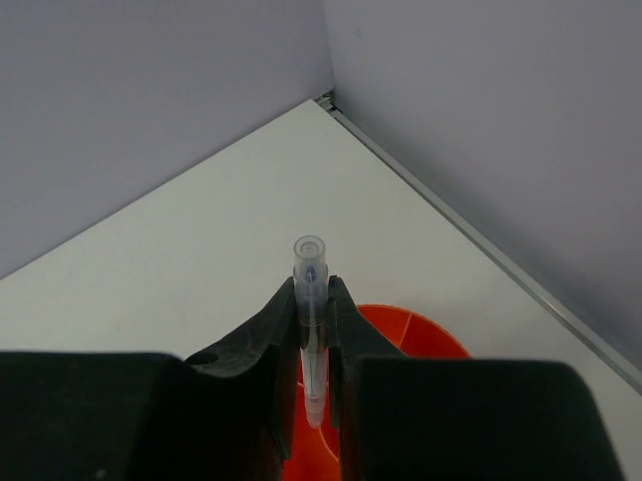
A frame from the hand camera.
Tell me whether the spot at 19,154 is closer to the camera than the spot at 468,25.
=> No.
Let me check the distance from the spot at 19,154 to the spot at 141,232. Report lengths in cm.
=> 13.7 centimeters.
In this picture, how far from the camera is the spot at 199,231? Report lengths in cm.
=> 44.8 centimeters.
Camera-wise, the spot at 574,48 or the spot at 141,232, which is closer?
=> The spot at 574,48.
So which is further, the spot at 586,147 or the spot at 270,92?
=> The spot at 270,92.
Between the spot at 586,147 and the spot at 199,231, how far is it? Report lengths in cm.
=> 38.0 centimeters.
